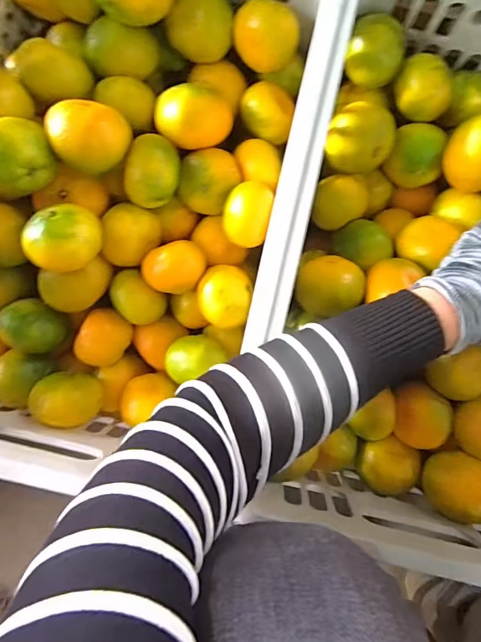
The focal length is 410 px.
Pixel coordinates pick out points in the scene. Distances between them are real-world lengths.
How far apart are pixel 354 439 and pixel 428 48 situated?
41.8cm

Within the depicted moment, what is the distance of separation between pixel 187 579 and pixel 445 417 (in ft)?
1.021

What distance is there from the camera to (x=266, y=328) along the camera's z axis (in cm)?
32.1

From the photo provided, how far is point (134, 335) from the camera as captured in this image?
1.513 ft

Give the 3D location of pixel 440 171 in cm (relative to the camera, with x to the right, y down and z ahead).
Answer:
(20.8, -15.6, 40.3)

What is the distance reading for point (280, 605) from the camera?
0.533ft

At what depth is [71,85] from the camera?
0.393 m

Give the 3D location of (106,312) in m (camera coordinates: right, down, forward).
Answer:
(-0.140, -0.010, 0.436)

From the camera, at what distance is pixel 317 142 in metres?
0.316

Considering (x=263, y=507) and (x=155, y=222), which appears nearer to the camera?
(x=263, y=507)

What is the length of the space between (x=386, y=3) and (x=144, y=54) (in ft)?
0.783

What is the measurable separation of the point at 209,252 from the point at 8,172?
19.0cm

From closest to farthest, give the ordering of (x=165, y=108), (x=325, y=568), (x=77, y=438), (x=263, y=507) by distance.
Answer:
(x=325, y=568), (x=263, y=507), (x=165, y=108), (x=77, y=438)

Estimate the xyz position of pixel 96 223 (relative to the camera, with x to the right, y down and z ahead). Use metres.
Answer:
(-0.135, -0.094, 0.387)

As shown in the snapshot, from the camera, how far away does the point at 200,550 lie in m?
0.193

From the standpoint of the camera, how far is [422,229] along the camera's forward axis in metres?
0.393

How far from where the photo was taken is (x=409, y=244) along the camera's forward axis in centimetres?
39.7

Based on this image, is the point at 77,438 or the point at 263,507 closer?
the point at 263,507

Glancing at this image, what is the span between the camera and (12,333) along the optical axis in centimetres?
41.7

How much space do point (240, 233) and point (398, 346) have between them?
0.603ft

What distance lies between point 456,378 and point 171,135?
35.6 cm

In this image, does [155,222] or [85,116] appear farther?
[155,222]

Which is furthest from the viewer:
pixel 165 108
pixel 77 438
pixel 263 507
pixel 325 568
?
pixel 77 438
